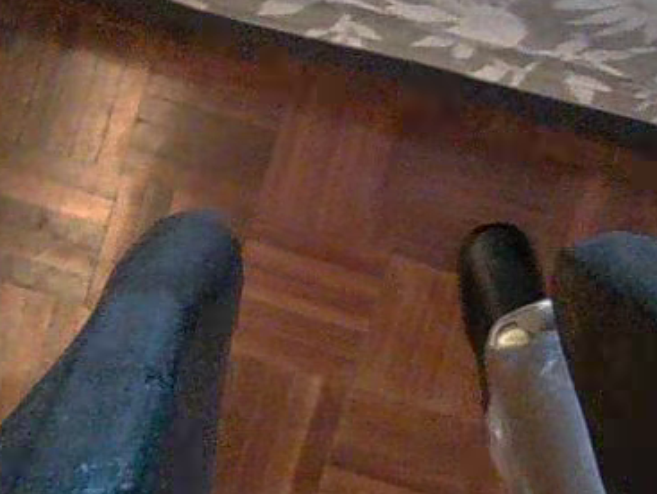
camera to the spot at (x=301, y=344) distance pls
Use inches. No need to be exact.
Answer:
27in
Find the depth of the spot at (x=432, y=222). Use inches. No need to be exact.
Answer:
26in
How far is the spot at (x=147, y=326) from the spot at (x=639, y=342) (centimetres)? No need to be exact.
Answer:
5cm
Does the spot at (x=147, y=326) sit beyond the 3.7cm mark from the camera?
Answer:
Yes
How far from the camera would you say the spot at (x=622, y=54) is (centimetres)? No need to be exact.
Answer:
40cm
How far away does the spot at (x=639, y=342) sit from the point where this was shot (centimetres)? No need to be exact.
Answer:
8cm
